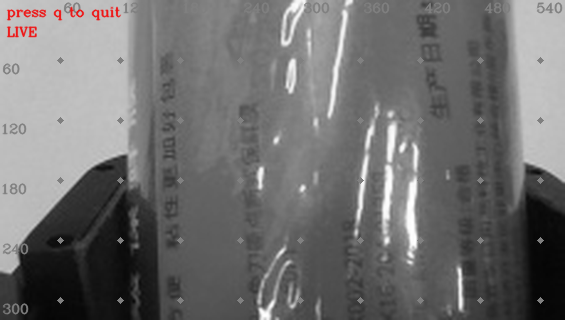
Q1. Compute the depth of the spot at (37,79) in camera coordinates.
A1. 16.9 cm.

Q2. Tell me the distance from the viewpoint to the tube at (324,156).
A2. 6.3 cm.

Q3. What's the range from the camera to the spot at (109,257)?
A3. 7.9 cm.

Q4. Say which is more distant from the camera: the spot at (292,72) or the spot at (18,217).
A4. The spot at (18,217).

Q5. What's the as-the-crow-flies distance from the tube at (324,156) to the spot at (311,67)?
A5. 1.1 cm.

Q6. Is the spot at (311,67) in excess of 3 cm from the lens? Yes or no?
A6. Yes.

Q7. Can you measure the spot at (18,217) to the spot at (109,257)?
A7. 9.8 cm.

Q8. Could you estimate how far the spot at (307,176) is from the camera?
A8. 6.3 cm.

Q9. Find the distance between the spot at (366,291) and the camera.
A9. 6.1 cm.

